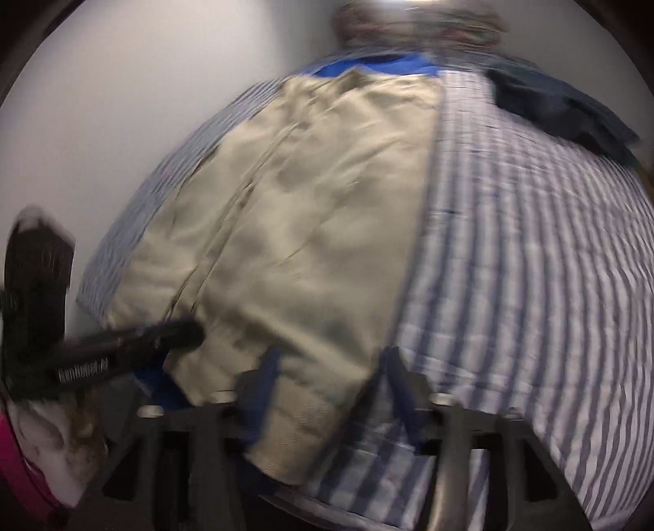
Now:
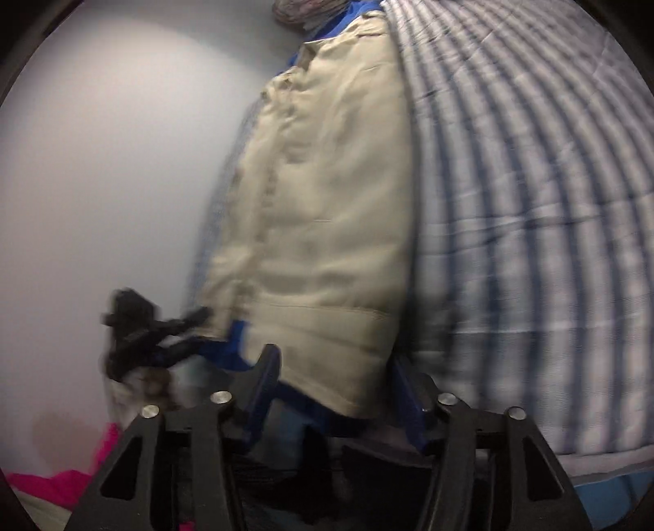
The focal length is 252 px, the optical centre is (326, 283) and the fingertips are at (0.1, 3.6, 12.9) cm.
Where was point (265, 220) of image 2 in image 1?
[226, 234]
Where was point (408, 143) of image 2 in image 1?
[409, 253]
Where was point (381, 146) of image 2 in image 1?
[381, 241]
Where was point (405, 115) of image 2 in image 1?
[417, 220]
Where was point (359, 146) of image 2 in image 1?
[359, 224]
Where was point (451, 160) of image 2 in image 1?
[442, 296]
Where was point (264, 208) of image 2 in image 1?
[229, 219]
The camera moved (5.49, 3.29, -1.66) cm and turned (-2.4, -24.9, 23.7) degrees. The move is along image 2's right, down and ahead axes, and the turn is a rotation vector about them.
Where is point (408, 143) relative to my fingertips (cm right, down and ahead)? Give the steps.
In image 1: (409, 253)
Lens distortion: noticeable, but triangulation still works here
With the camera's turn undone = (409, 253) rotated by (2.4, 24.9, -23.7) degrees = (529, 166)
Shift in x = 529 − 408 = 121 px
Pixels from centre = 529 − 326 = 203 px
Depth = (focal length × move right − pixels from centre × move ahead) ÷ shift = (252 × 5.49 − 203 × (-1.66)) ÷ 121 = (1383.48 − (-336.98)) ÷ 121 = 1720.46 ÷ 121 = 14.2 cm
Right of the camera ≈ 5.5 cm
Down from the camera ≈ -9.3 cm
From the fingertips = (right, down, depth) − fingertips = (5.5, -9.3, 14.2) − (0.1, 3.6, 12.9) = (5.4, -12.9, 1.3) cm
If I closed now, would that point be between the fingertips? no
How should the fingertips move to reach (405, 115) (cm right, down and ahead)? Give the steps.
In image 1: (417, 220)
Lens distortion: too large to triangulate
Estimated depth ≈ 14.9 cm
Right of the camera ≈ 5.8 cm
Down from the camera ≈ -12.4 cm
From the fingertips = (right, down, depth) − fingertips = (5.8, -12.4, 14.9) − (0.1, 3.6, 12.9) = (5.7, -16.0, 2.0) cm
If I closed now, would that point be between the fingertips? no
